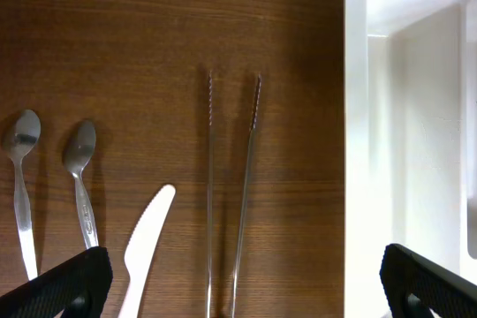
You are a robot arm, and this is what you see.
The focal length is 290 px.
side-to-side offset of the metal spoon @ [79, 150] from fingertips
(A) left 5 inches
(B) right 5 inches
A
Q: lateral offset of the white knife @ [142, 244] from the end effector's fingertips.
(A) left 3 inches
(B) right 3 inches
A
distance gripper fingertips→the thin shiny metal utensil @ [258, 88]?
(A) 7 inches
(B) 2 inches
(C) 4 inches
A
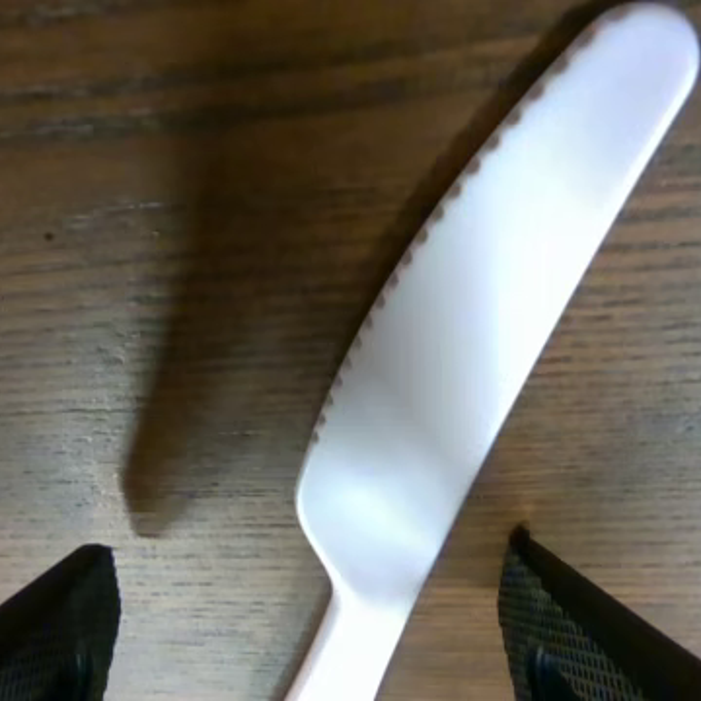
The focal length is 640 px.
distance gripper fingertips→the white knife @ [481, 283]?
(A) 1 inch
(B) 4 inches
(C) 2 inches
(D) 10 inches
C
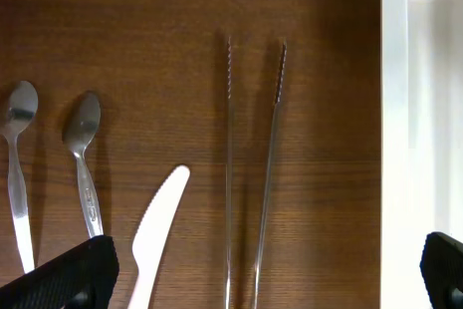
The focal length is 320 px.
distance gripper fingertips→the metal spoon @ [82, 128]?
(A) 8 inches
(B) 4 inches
A
